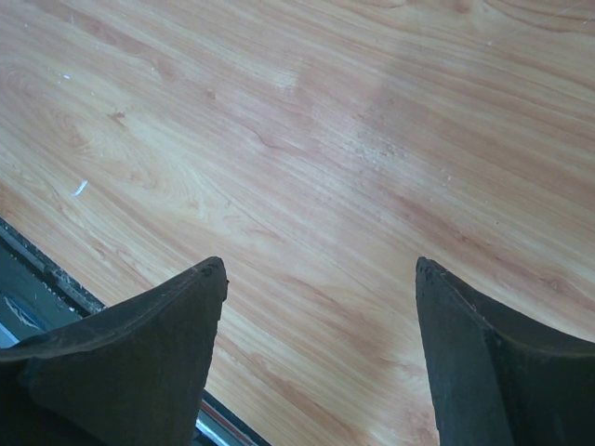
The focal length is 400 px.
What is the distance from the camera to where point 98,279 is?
1.442ft

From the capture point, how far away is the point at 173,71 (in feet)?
1.043

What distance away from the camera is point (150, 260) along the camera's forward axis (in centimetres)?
38.7

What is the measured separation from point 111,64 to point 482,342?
376 millimetres

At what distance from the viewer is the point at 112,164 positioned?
38.3 cm

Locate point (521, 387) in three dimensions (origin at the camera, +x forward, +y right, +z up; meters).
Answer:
(0.059, 0.035, -0.026)

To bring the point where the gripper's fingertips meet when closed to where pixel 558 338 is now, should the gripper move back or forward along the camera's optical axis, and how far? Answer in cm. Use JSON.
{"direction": "back", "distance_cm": 7.8}

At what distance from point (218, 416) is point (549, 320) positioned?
0.311 meters

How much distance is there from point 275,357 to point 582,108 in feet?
0.901

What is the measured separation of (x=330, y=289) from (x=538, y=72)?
0.186 meters

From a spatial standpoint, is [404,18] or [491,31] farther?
[404,18]

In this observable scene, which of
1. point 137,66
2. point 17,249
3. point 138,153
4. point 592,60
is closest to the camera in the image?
point 592,60

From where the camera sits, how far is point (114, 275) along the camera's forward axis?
42.3 cm

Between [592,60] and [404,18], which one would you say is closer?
[592,60]

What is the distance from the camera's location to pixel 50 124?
0.418 meters

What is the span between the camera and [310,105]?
263mm

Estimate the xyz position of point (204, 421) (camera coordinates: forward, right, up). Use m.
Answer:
(0.405, -0.092, -0.197)

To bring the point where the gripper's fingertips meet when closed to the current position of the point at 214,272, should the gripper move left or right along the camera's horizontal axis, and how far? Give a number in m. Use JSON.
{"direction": "left", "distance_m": 0.035}

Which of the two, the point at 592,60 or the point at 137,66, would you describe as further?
the point at 137,66

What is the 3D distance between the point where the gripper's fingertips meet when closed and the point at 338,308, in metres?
0.148

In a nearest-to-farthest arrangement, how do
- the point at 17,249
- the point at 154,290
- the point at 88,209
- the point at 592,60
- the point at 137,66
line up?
the point at 154,290
the point at 592,60
the point at 137,66
the point at 88,209
the point at 17,249

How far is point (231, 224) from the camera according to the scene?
1.063 ft

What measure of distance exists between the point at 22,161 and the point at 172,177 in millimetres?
229

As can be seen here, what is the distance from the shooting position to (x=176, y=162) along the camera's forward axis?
1.113 ft

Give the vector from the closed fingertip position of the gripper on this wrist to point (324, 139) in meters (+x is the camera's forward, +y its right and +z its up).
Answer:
(0.114, 0.012, 0.072)

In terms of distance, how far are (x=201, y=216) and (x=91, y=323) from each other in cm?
25.2

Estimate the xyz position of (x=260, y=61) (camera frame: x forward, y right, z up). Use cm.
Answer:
(27.5, -2.5, 11.1)
